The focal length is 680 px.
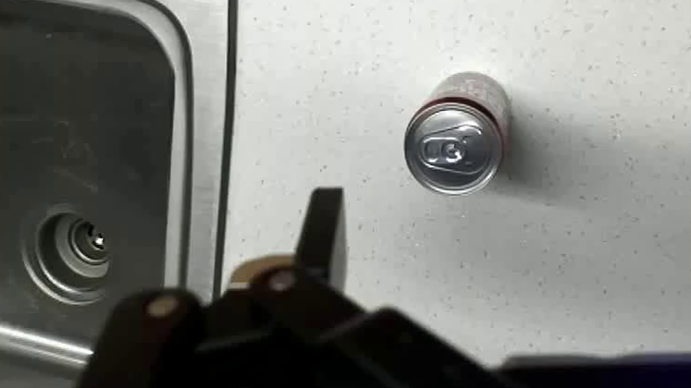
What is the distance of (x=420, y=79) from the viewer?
0.465 meters

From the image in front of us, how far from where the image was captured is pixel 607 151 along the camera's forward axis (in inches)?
17.59

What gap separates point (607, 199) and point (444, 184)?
15.0 cm

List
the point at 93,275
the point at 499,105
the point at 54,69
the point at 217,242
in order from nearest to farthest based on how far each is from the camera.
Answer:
the point at 499,105 < the point at 217,242 < the point at 54,69 < the point at 93,275

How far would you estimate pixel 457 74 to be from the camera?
1.487 feet

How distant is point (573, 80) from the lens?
438 millimetres

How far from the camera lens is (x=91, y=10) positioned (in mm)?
526

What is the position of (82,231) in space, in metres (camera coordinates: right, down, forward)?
(-0.288, 0.039, 0.779)

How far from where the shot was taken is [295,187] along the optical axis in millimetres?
518

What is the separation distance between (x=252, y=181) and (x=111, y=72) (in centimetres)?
24.1

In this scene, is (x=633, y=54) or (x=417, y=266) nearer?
(x=633, y=54)

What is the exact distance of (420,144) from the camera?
1.217 feet

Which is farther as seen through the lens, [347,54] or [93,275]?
[93,275]

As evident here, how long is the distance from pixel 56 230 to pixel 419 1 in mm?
526

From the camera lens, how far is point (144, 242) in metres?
0.735

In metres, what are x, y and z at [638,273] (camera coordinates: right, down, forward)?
(0.207, 0.057, 0.468)

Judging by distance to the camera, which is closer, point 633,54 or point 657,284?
point 633,54

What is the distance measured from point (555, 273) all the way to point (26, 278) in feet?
1.940

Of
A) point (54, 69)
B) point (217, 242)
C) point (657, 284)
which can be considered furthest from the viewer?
point (54, 69)

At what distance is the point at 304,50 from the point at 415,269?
0.182 meters

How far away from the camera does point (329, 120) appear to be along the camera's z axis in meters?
0.494

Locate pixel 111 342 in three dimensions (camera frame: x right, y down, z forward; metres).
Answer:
(-0.033, 0.021, 0.103)

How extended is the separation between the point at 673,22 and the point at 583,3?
0.191 ft
